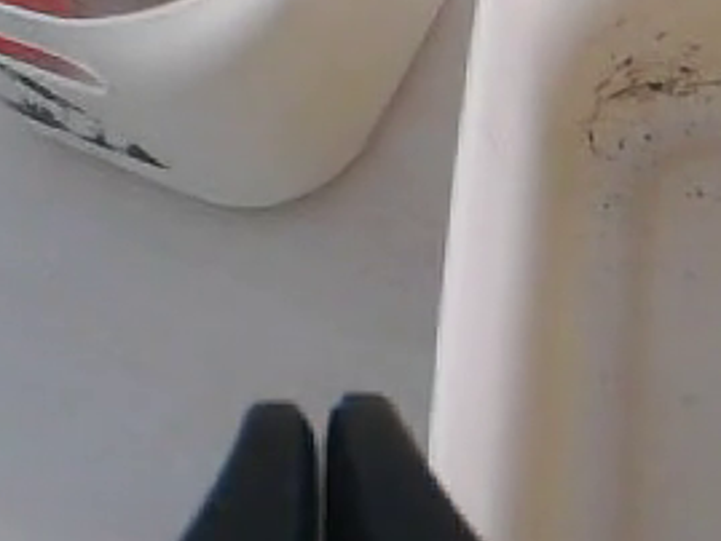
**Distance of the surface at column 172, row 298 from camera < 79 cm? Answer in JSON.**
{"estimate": true}

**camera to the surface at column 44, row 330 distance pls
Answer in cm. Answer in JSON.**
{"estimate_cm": 44.4}

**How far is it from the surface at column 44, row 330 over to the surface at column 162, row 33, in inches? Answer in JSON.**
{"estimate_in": 6.2}

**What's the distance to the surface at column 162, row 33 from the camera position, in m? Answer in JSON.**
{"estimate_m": 0.321}

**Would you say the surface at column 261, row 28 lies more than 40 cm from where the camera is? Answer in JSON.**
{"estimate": false}

